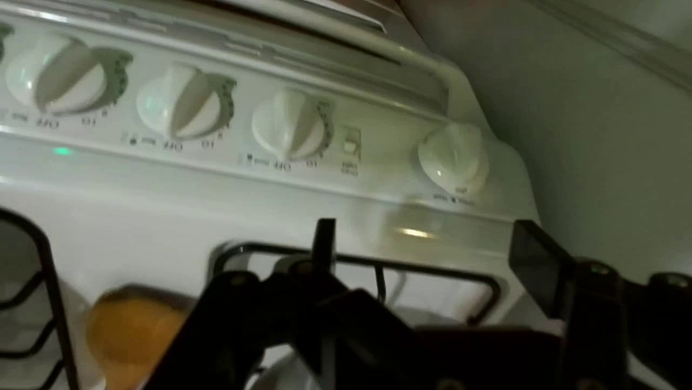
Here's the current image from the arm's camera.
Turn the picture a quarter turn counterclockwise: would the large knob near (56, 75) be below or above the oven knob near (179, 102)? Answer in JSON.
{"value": "below"}
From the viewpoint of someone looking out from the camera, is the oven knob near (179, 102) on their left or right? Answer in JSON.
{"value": "left"}
